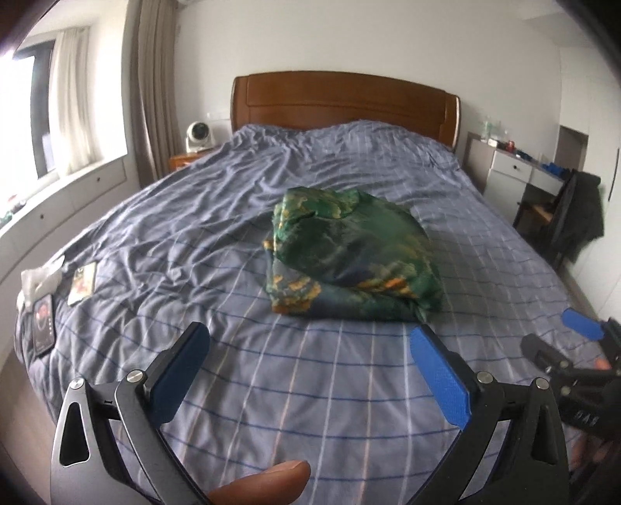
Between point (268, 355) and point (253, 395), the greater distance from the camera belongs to point (268, 355).
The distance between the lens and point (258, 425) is 0.181 m.
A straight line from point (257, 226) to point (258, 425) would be 0.369 m long.
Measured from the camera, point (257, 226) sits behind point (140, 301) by 0.168 m.
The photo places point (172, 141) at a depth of 1.935 m.
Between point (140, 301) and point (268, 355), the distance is 0.230 m.
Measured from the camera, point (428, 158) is 1.234 m away.
